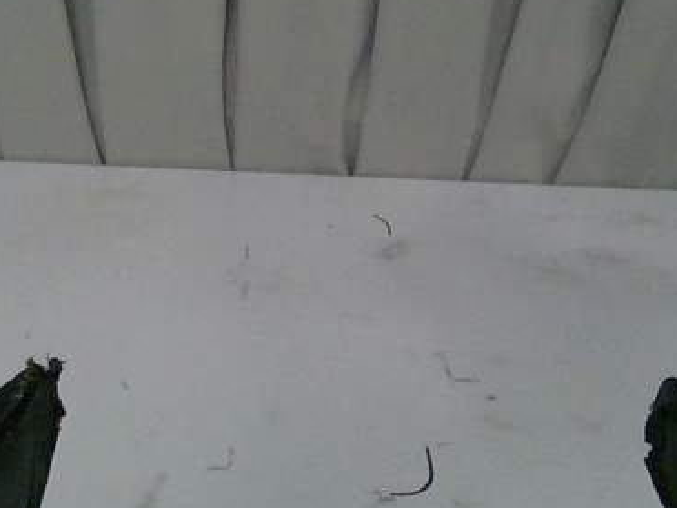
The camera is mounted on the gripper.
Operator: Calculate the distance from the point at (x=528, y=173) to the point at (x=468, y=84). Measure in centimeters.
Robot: 12.3 cm
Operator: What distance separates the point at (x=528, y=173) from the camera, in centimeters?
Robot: 70.8 cm
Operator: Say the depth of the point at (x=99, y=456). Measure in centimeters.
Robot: 40.4 cm
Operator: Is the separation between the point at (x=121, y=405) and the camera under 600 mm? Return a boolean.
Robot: True
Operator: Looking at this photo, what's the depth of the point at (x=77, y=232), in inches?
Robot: 23.2 in
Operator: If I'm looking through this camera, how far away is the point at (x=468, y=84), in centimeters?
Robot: 63.4 cm
